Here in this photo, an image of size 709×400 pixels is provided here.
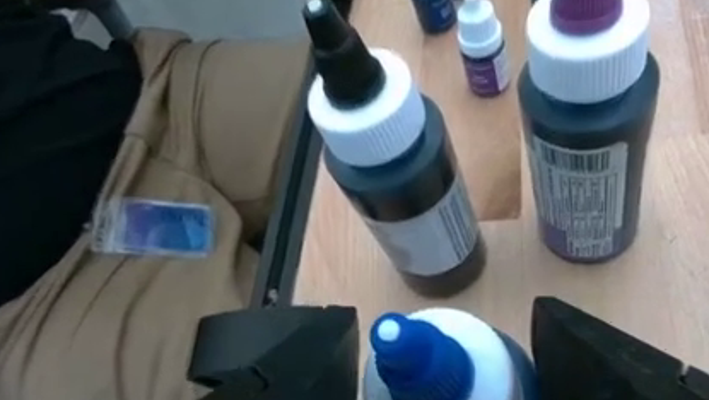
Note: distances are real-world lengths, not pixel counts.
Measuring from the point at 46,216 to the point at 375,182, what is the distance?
0.513 metres

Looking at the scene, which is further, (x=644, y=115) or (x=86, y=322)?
(x=86, y=322)

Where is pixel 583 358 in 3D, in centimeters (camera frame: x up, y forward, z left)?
(-2.4, 8.0, -3.5)

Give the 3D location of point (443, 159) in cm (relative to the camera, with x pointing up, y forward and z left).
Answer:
(1.1, 15.0, -2.4)

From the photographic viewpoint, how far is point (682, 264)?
0.582 ft

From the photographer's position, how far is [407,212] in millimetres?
155

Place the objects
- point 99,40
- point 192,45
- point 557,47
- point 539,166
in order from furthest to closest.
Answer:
point 99,40
point 192,45
point 539,166
point 557,47

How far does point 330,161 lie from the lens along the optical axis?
0.147 metres

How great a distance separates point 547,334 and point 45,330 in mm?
553

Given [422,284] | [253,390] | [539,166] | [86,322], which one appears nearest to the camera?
[253,390]

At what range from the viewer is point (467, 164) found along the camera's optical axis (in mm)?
231

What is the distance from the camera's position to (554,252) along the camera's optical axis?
19.4 cm

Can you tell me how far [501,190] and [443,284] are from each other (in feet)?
0.167

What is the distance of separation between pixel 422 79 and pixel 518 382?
0.641 feet

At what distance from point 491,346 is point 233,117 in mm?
600

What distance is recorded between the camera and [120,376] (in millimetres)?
477

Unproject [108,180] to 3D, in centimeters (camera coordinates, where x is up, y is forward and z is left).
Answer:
(2.0, 60.7, 26.0)

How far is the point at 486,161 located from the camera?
22.8cm

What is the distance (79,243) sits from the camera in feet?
1.888

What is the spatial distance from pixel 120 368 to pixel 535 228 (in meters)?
0.410

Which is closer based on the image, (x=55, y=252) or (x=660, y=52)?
(x=660, y=52)

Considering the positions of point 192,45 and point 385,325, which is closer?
point 385,325

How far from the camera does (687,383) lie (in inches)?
2.59
